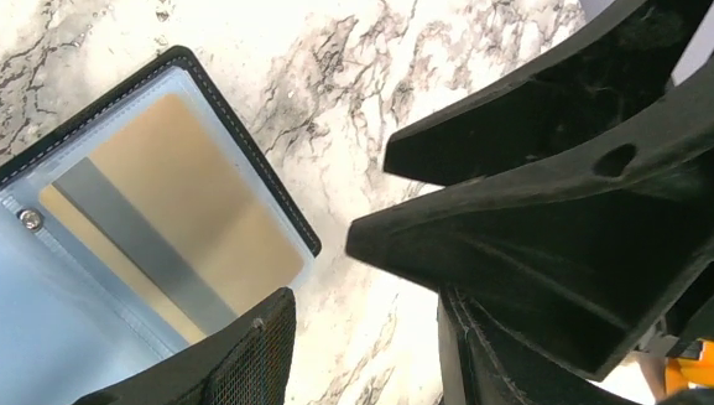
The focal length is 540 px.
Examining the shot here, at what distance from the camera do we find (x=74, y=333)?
0.165 metres

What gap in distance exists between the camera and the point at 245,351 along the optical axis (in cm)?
9.7

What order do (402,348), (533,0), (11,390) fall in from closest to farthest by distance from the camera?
(11,390), (402,348), (533,0)

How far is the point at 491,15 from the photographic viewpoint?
15.07 inches

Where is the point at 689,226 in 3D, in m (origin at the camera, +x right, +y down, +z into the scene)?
(0.071, 0.005, 0.109)

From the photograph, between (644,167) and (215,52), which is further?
(215,52)

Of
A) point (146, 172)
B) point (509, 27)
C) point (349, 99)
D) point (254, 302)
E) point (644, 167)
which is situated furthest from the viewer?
point (509, 27)

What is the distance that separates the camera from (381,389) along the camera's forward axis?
288 mm

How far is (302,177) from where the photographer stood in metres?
0.248

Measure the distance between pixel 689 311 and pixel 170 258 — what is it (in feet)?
0.523

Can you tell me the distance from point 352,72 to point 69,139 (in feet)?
0.467

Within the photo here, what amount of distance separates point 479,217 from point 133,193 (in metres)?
0.112

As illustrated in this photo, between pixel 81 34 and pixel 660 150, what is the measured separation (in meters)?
0.173

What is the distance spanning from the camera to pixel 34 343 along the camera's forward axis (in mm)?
157

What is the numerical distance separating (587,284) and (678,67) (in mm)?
70

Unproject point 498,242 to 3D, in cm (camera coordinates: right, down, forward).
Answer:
(3.6, 1.0, 13.5)

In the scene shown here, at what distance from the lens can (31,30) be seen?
0.560 feet

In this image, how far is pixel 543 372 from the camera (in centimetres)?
8.3

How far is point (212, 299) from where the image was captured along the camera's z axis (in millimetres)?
198

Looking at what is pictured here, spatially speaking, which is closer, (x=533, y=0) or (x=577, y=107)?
(x=577, y=107)

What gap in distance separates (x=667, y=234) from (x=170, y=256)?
0.498ft

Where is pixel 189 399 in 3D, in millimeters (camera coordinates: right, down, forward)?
(-23, 27, 74)

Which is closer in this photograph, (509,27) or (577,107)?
(577,107)
